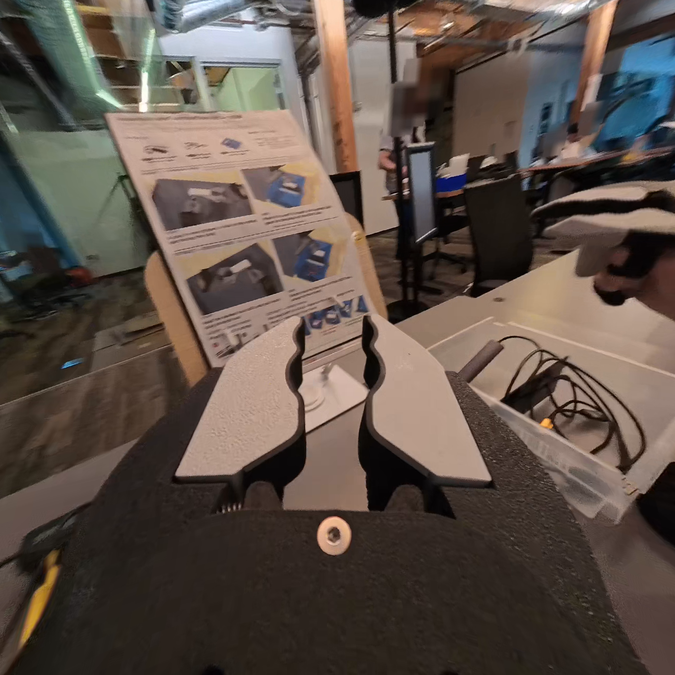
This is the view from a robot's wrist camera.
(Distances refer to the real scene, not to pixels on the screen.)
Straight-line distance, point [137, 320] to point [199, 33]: 3.02 meters.
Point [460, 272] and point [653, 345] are 2.71 meters apart.
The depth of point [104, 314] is 3.72 meters.
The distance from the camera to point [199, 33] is 2.87 meters.
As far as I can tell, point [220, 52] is 3.01 meters from the camera.
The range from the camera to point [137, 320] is 3.13 meters.
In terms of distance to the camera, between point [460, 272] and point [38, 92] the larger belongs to point [38, 92].
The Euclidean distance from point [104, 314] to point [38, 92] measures 3.61 meters.
